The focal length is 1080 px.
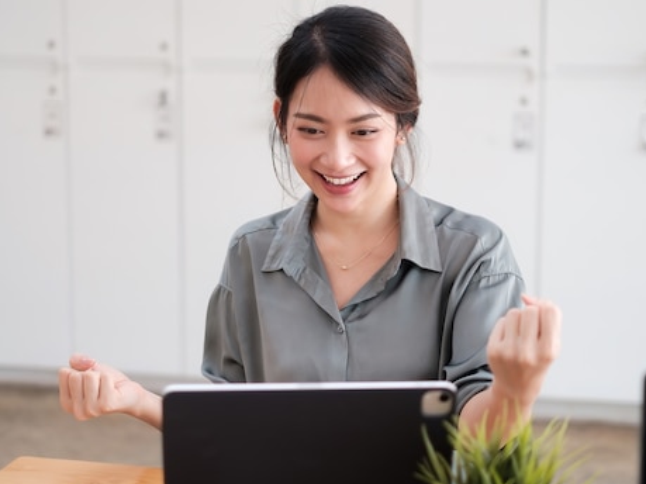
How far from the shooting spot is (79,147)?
4089 mm

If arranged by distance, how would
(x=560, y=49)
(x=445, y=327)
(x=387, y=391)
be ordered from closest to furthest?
(x=387, y=391)
(x=445, y=327)
(x=560, y=49)

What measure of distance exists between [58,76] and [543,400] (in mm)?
2153

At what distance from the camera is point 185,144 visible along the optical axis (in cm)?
398

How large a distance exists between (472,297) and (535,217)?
2178 mm

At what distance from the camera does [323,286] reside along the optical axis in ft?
5.43

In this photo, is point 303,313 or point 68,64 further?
point 68,64

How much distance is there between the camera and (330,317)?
164 centimetres

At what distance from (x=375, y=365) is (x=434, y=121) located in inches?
87.8

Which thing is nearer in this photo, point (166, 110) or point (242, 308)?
point (242, 308)

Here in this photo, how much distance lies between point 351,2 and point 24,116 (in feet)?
4.37

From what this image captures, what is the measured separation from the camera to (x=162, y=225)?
13.3ft

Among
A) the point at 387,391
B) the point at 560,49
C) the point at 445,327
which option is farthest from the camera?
the point at 560,49

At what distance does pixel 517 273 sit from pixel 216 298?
48 cm

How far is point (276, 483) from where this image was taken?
1.03 metres

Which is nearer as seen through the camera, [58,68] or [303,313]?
[303,313]

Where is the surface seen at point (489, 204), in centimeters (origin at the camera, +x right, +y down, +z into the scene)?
(58, -13, 374)

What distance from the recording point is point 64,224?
13.6ft

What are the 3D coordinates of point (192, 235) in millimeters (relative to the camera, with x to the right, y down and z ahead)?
(-485, -23, 4022)

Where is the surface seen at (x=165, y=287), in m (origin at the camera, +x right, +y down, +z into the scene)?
(-0.59, 0.17, 4.07)

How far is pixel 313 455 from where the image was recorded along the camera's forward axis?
3.37 feet

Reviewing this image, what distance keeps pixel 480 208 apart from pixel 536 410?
0.76 meters

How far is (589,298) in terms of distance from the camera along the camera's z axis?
12.2 ft
